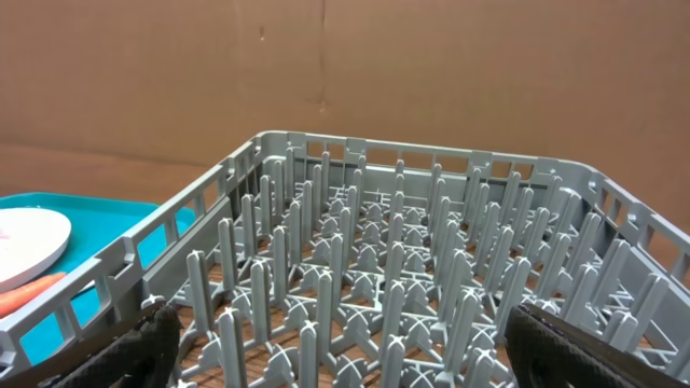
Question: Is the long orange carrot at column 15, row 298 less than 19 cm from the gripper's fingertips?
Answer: No.

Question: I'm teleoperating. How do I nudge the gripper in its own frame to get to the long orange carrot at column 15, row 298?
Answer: Left: 29.6 cm, down: 14.5 cm, forward: 17.1 cm.

